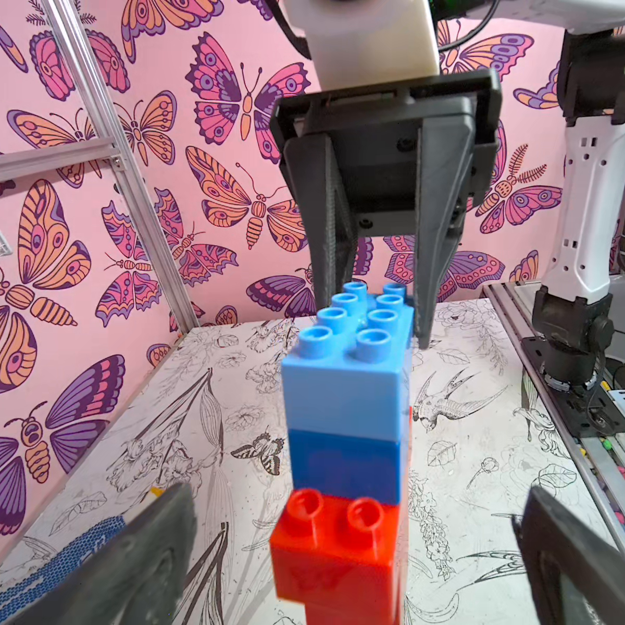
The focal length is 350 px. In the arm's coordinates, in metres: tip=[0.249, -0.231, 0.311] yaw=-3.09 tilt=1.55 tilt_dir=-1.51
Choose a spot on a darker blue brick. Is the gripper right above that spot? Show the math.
Darker blue brick: at (346, 465)
Spot straight below the gripper: (360, 503)
Error right in the picture ≈ -0.002 m
Error up in the picture ≈ 0.002 m
Picture right, in the arm's axes = (cos(yaw), sin(yaw)) = (cos(-3.09), sin(-3.09)) = (-0.999, -0.052)
Picture up, in the arm's axes = (-sin(yaw), cos(yaw)) = (0.052, -0.999)
Move = error right × picture right + error up × picture up = -0.002 × (-0.999, -0.052) + 0.002 × (0.052, -0.999) = (0.002, -0.002) m
Goal = tip + move = (0.249, -0.231) + (0.002, -0.002) = (0.251, -0.233) m
Distance to move = √(0.002² + (-0.002)²) = 0.003 m
Lined up (within 0.02 m)? 0.003 < 0.02, so yes
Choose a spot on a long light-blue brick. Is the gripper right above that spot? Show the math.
Long light-blue brick: at (346, 389)
Spot straight below the gripper: (360, 503)
Error right in the picture ≈ 0.002 m
Error up in the picture ≈ 0.007 m
Picture right, in the arm's axes = (cos(yaw), sin(yaw)) = (cos(-3.09), sin(-3.09)) = (-0.999, -0.052)
Picture up, in the arm's axes = (-sin(yaw), cos(yaw)) = (0.052, -0.999)
Move = error right × picture right + error up × picture up = 0.002 × (-0.999, -0.052) + 0.007 × (0.052, -0.999) = (-0.002, -0.007) m
Goal = tip + move = (0.249, -0.231) + (-0.002, -0.007) = (0.247, -0.238) m
Distance to move = √((-0.002)² + (-0.007)²) = 0.007 m
Lined up (within 0.02 m)? 0.007 < 0.02, so yes
